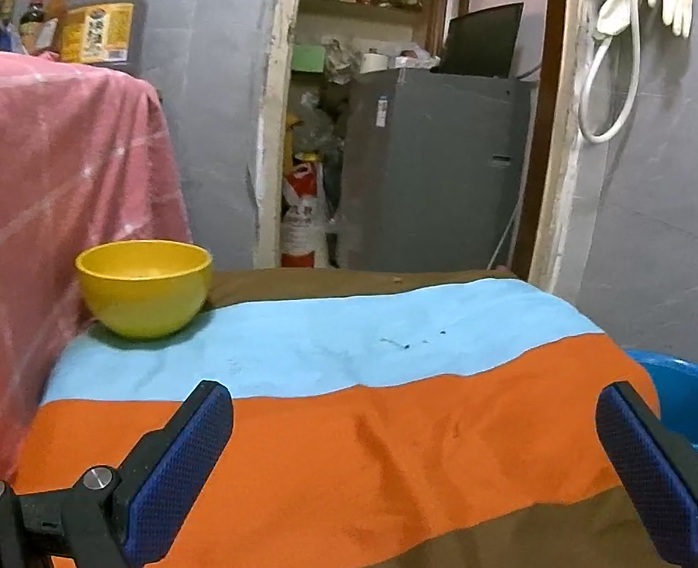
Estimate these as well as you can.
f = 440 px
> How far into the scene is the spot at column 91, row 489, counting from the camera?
Looks like 6.7 centimeters.
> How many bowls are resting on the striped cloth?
One bowl
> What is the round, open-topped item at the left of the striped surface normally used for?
It is normally used for holding food or other contents.
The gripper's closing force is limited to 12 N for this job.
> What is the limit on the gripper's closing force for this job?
12 N
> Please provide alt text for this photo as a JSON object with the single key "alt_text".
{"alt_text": "A gripper in front of a striped cloth surface with a yellow bowl on it, with a doorway and a grey cabinet-like appliance behind."}
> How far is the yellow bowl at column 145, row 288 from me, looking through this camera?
Somewhere near 33.2 centimeters.
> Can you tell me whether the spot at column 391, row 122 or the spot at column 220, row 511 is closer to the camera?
The spot at column 220, row 511 is nearer.
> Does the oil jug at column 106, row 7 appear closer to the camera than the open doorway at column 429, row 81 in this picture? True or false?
True.
